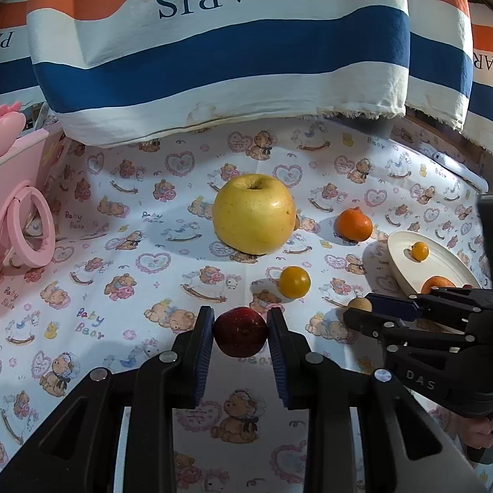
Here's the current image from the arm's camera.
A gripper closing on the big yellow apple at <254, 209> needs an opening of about 8.1 centimetres.
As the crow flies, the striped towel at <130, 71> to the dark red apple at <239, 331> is 24.8 centimetres.
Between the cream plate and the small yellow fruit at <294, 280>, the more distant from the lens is the cream plate.
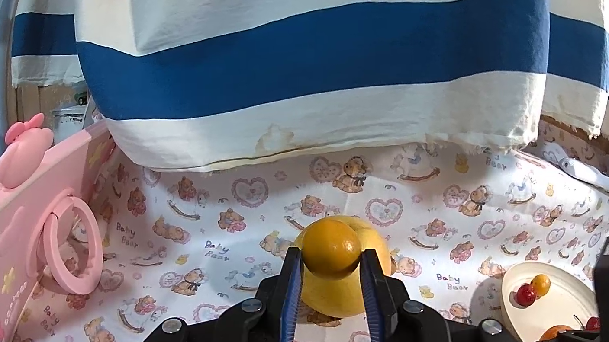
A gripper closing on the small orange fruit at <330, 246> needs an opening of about 2.7 centimetres.
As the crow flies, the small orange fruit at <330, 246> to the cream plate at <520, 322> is 24.5 centimetres.
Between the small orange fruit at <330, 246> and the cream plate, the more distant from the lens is the cream plate.
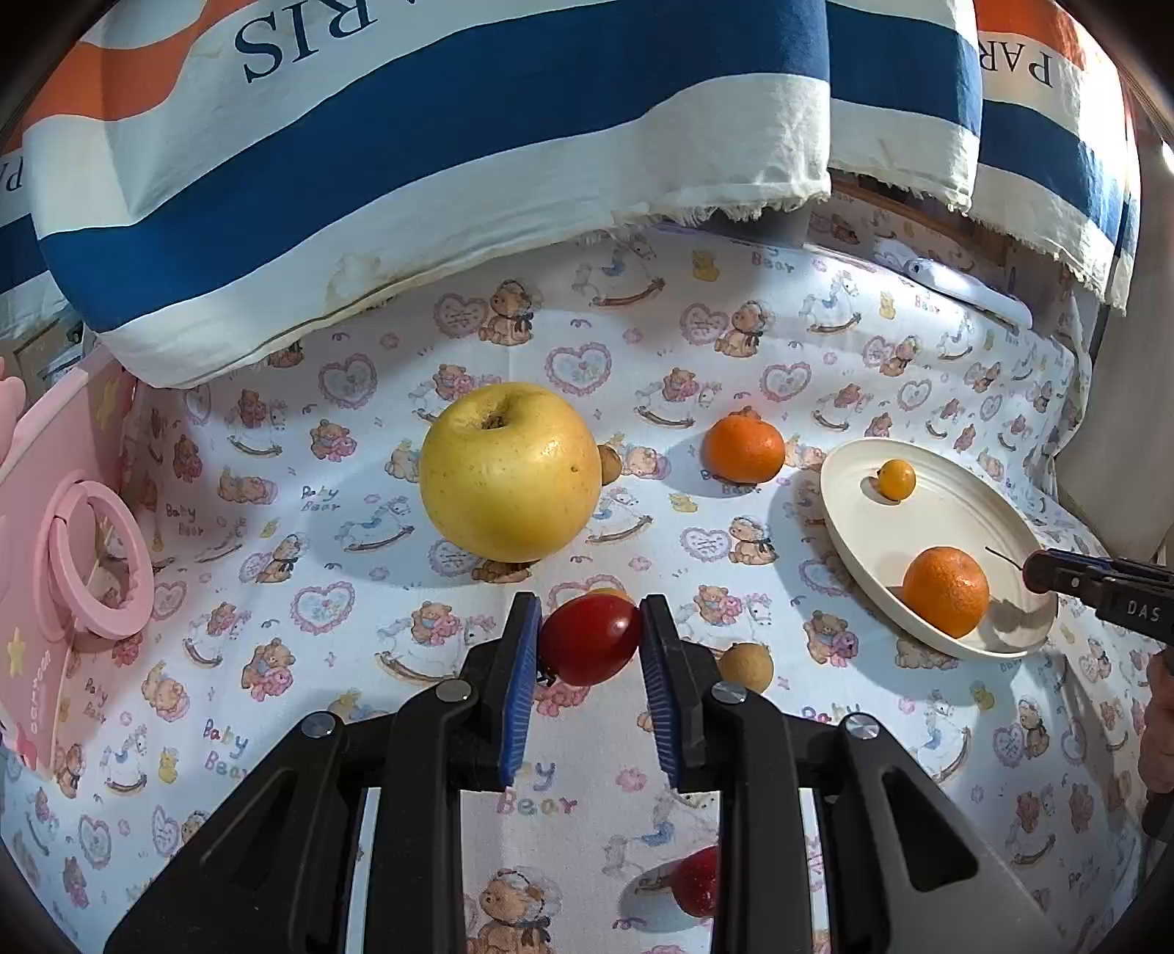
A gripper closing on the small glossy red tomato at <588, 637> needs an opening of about 2.3 centimetres.
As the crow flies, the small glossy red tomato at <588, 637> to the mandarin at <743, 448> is 18.0 centimetres.
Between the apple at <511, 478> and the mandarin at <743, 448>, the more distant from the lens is the mandarin.
